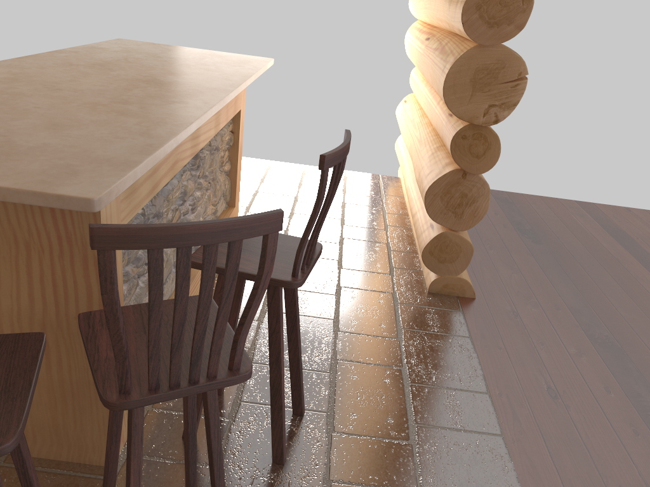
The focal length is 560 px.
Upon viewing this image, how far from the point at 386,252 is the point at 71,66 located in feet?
8.16

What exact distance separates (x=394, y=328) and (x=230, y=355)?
2031mm

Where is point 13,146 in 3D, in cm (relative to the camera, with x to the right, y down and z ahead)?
(-91, -28, 164)

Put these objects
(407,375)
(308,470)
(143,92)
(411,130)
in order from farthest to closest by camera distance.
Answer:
(411,130) > (407,375) > (143,92) > (308,470)

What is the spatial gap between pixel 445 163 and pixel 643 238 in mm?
2877

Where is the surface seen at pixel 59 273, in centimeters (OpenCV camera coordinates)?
(-87, 10, 185)

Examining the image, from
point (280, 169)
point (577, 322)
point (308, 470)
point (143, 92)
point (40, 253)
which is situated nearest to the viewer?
point (40, 253)

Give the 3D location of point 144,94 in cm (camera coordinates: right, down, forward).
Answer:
(-81, -67, 253)

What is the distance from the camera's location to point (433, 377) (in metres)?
2.96

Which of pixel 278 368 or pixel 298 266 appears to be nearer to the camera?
pixel 298 266

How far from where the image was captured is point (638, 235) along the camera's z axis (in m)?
5.40

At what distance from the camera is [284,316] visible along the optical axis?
10.9 feet

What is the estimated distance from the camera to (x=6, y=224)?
178 centimetres

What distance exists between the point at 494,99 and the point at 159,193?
1.93m

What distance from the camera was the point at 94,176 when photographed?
4.91 feet

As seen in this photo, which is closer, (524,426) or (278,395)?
(278,395)

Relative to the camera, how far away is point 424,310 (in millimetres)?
3592

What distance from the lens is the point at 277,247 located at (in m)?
2.18

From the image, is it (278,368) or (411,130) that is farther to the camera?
(411,130)

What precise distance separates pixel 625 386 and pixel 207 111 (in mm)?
2635

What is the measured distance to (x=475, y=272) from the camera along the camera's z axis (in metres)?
4.19

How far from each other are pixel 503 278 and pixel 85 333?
3.30 meters

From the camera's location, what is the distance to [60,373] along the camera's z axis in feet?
6.60
